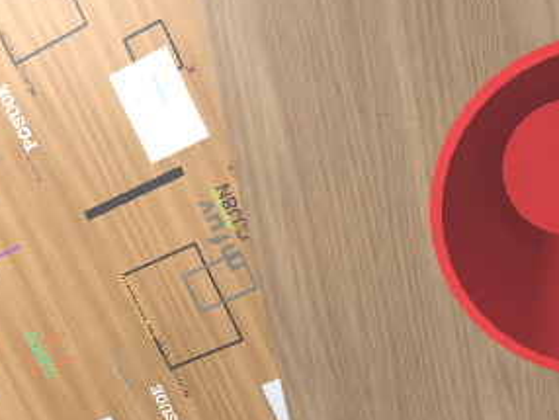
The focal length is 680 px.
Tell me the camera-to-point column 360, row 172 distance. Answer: 28.2 cm.
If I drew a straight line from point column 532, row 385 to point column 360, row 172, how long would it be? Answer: 11.5 cm.
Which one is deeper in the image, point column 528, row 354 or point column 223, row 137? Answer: Point column 223, row 137.
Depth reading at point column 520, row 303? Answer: 18.7 cm.
